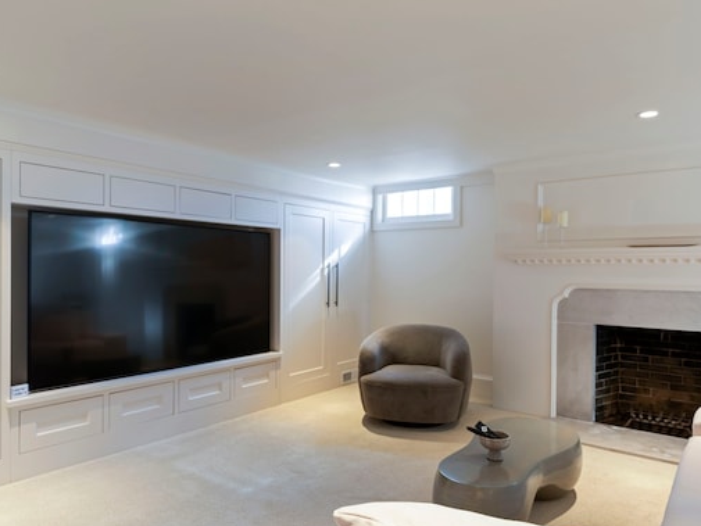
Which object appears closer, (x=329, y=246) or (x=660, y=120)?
(x=660, y=120)

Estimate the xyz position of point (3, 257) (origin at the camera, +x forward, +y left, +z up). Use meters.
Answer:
(3.16, 2.18, 0.03)

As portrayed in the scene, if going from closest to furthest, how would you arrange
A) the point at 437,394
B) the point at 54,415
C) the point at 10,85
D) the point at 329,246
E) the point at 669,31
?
1. the point at 669,31
2. the point at 10,85
3. the point at 54,415
4. the point at 437,394
5. the point at 329,246

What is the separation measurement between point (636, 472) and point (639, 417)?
1.38 metres

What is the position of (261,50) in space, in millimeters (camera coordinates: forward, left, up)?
(2299, 408, 983)

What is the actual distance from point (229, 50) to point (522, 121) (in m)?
1.99

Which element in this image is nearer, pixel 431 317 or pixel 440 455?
pixel 440 455

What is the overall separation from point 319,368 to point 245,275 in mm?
1441

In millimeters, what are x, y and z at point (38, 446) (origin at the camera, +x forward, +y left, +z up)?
(3290, 2067, -1218)

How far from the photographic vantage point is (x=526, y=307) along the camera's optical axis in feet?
15.0

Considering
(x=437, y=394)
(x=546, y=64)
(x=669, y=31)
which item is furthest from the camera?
(x=437, y=394)

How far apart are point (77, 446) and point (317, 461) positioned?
1.69 meters

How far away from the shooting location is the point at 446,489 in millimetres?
2296

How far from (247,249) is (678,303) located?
12.3 ft

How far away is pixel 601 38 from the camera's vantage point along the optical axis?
2.09 meters

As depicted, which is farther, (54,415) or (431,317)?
(431,317)

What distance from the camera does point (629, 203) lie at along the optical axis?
403 centimetres

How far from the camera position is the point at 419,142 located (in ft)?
12.6

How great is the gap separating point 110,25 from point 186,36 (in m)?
0.30

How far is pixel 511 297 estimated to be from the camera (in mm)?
4654

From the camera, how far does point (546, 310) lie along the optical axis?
444 centimetres

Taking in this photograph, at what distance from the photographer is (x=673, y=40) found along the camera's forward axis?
6.88 ft

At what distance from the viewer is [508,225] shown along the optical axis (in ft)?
15.4
